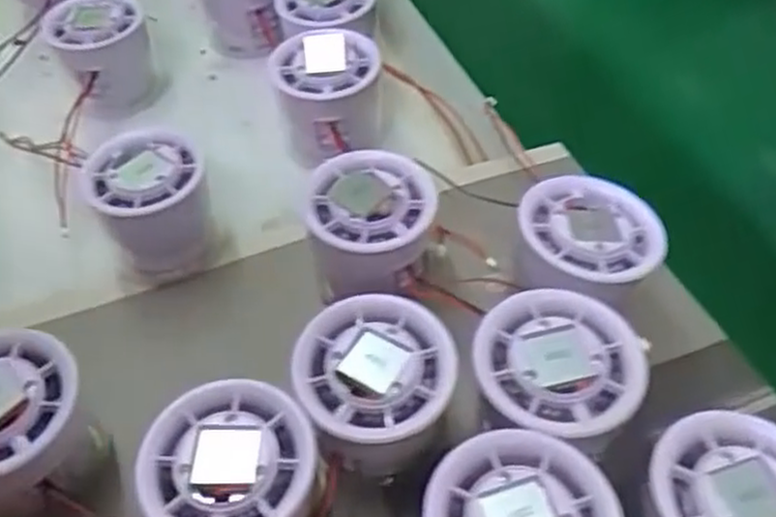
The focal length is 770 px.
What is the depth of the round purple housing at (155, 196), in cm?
36.9
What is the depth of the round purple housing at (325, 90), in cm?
41.4
